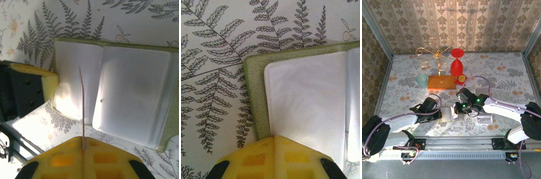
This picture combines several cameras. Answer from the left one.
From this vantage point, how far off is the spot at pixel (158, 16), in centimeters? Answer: 13.8 centimeters
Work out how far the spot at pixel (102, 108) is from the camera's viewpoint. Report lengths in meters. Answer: 0.168 meters
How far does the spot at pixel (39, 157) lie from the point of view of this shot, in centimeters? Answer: 6.6 centimeters
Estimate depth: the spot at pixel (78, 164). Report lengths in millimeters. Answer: 61 millimeters
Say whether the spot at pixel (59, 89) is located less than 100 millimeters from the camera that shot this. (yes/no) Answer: no
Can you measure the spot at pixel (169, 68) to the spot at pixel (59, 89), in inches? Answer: 5.3 inches
